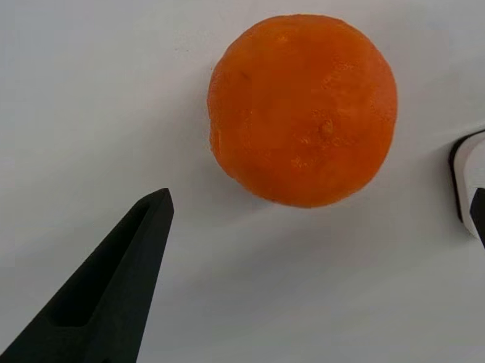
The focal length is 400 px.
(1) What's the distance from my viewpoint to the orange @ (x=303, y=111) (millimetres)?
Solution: Approx. 125 mm
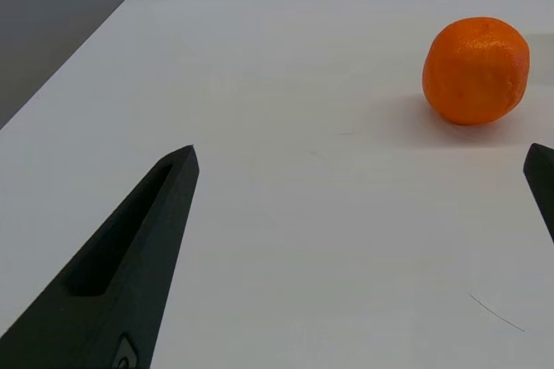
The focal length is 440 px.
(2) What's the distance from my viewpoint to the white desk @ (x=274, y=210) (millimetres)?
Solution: Approx. 274 mm
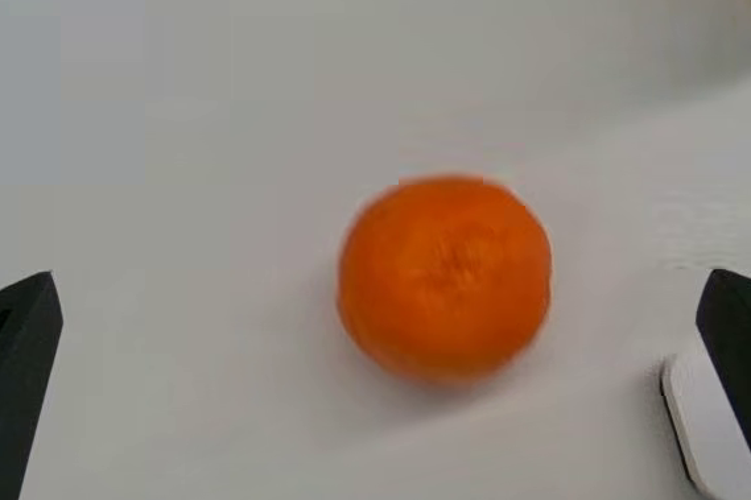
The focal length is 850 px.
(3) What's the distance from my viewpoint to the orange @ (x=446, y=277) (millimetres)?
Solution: Approx. 261 mm
